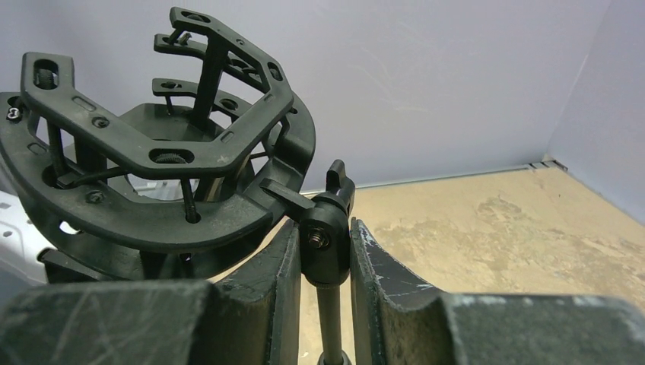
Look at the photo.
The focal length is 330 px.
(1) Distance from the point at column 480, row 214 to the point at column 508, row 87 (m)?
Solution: 0.263 m
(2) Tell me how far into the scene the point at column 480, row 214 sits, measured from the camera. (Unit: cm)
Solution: 55.2 cm
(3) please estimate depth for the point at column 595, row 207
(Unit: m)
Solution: 0.563 m
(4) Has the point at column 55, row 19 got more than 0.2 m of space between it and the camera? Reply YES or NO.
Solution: YES
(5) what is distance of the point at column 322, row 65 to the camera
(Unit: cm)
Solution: 54.3 cm
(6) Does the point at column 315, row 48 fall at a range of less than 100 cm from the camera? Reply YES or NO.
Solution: YES
